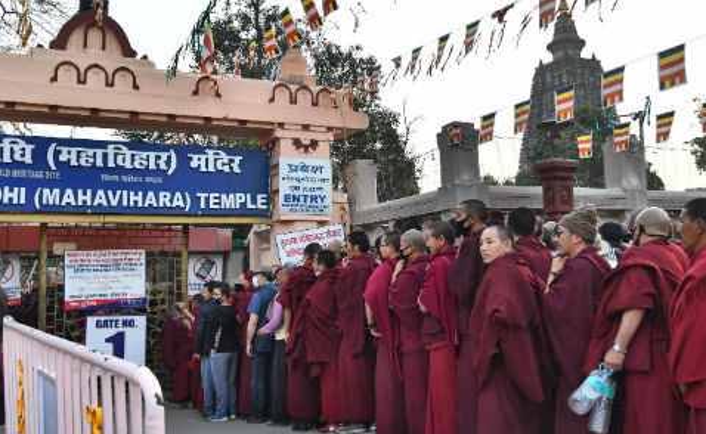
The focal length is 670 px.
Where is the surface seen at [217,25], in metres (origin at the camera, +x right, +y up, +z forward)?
(-4.05, 5.72, 19.99)

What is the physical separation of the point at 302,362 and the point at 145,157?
3.21 metres

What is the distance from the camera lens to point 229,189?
8.34 m

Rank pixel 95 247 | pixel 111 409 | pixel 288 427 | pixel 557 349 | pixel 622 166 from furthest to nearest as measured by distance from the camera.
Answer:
pixel 622 166
pixel 95 247
pixel 288 427
pixel 557 349
pixel 111 409

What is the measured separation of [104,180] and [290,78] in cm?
280

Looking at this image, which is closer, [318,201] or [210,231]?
[318,201]

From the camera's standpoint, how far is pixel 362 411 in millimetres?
6203

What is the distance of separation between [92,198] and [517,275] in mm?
5373

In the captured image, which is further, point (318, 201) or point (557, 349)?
point (318, 201)

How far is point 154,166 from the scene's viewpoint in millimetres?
7950

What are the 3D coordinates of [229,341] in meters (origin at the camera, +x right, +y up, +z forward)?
(-1.38, -1.39, 7.42)

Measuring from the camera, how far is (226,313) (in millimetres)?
7384

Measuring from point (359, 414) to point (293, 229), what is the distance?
2.93 m

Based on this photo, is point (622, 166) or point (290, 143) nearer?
point (290, 143)

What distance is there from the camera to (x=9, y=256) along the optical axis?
12063 millimetres

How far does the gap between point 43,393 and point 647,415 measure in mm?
3152

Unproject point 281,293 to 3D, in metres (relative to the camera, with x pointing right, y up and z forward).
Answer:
(-0.73, -0.77, 6.75)

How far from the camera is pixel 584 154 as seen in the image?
1298 cm

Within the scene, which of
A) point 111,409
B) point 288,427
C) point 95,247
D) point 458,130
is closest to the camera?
point 111,409

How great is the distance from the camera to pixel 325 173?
28.3ft

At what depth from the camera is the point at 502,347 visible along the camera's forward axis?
3916mm

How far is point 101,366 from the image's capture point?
2.55m

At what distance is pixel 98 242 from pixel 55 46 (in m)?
2.34
